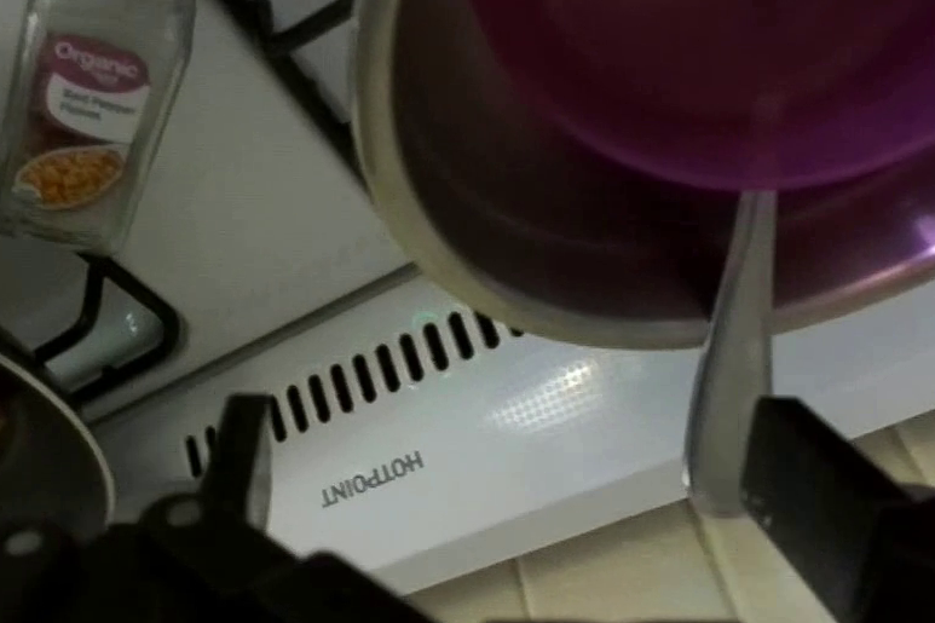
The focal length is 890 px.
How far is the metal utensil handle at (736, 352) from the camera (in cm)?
21.3
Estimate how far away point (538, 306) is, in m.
0.20
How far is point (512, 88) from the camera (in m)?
0.20
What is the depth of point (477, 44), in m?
0.19
